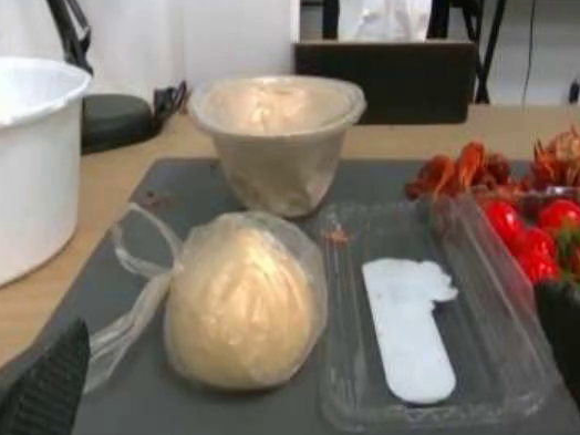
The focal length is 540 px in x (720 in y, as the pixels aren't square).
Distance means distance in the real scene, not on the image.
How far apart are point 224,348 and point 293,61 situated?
0.489 meters

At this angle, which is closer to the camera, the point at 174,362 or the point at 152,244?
the point at 174,362

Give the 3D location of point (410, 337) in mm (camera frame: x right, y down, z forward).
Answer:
(67, 52, 308)

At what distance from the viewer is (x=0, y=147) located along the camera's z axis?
0.327 metres

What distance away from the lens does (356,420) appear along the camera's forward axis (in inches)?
9.62

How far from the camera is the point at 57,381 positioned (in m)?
0.098

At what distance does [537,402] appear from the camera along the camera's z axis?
0.799 feet

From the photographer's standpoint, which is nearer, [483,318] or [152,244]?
[483,318]

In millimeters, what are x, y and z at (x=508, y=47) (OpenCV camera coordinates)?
(1061, -618, 2745)

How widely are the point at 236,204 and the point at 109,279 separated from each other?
145 millimetres

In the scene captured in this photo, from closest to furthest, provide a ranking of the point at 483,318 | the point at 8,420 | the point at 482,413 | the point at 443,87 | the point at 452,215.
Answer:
the point at 8,420, the point at 482,413, the point at 483,318, the point at 452,215, the point at 443,87

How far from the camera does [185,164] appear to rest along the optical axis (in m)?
0.579

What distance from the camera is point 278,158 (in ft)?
1.319

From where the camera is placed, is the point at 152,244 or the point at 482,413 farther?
the point at 152,244

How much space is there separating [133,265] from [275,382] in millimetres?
155

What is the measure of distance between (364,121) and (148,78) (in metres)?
0.327

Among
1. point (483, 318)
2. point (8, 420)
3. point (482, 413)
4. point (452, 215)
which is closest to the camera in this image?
point (8, 420)

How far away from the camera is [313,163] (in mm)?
420

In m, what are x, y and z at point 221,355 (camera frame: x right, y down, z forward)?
(-0.034, 0.051, 0.259)

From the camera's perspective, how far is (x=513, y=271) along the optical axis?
31.4 centimetres

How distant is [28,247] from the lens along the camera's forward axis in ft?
1.202

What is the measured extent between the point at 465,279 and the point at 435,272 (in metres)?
0.021

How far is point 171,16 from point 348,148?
1.070 feet
